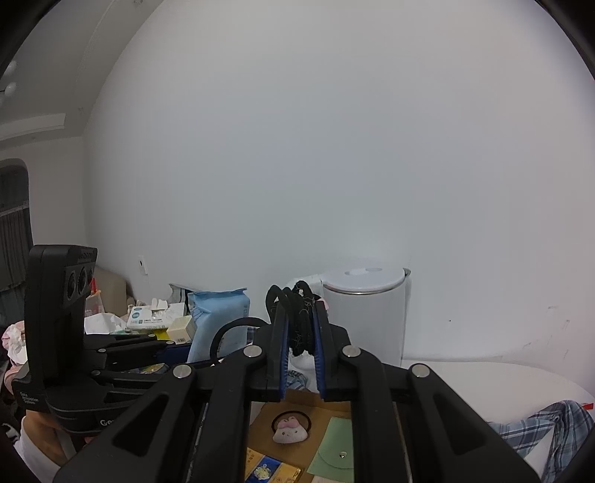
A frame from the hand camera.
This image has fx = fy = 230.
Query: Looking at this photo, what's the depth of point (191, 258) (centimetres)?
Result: About 67.1 centimetres.
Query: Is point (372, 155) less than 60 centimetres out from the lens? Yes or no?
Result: Yes.
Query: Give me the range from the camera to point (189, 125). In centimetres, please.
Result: About 54.3 centimetres.
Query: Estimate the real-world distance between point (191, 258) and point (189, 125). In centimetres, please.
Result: About 40.9 centimetres.
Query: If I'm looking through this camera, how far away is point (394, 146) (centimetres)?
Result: About 33.2 centimetres.
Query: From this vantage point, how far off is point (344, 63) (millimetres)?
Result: About 320 millimetres.
